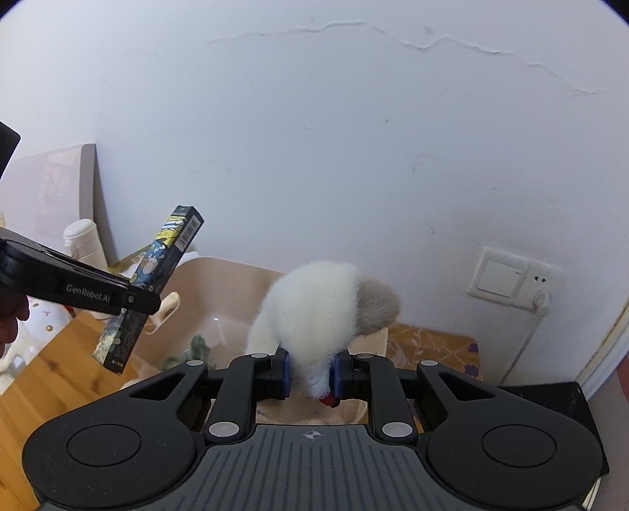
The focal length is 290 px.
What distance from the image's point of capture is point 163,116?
400 millimetres

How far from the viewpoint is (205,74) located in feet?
1.15

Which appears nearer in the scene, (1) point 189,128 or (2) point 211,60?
(2) point 211,60

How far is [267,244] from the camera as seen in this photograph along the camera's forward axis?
0.48 metres

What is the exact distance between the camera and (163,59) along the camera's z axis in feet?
1.12

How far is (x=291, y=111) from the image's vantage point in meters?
0.36

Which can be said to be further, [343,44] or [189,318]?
[189,318]

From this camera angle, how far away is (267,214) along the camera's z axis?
1.493 feet

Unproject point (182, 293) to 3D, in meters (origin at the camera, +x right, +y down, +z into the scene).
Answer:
(-0.201, 0.030, 0.395)

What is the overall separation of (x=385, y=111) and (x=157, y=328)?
0.43 metres

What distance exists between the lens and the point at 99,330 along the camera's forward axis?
39.4 cm

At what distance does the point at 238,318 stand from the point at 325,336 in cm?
36.1

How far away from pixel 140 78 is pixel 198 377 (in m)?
0.56

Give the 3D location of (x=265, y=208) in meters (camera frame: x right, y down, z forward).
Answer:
(-0.086, -0.104, 0.450)

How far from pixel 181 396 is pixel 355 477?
4.9cm

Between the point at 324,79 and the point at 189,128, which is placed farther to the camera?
the point at 189,128

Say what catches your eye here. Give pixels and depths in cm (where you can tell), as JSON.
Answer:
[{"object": "wooden tabletop", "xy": [47, 374]}, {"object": "fluffy white plush toy", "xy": [315, 311]}, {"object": "bin", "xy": [232, 275], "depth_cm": 40.6}, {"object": "wall socket", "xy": [511, 279], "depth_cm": 39.7}]

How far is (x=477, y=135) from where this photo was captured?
31.5 cm
